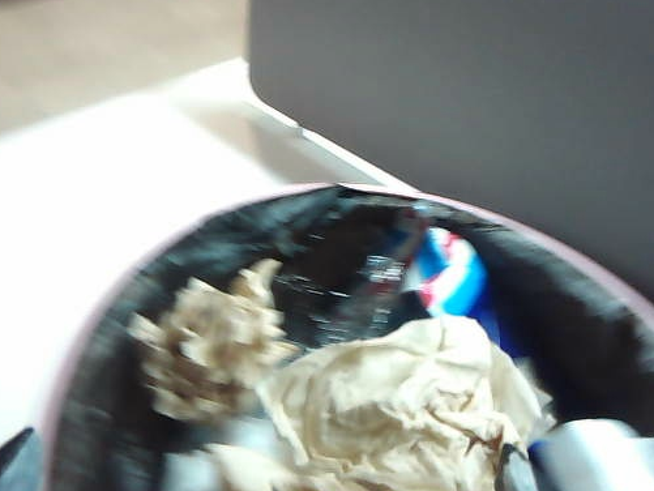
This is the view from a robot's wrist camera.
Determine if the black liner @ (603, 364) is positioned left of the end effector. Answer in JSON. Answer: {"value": false}
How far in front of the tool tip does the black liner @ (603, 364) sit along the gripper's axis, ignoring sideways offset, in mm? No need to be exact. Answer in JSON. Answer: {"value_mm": 119}
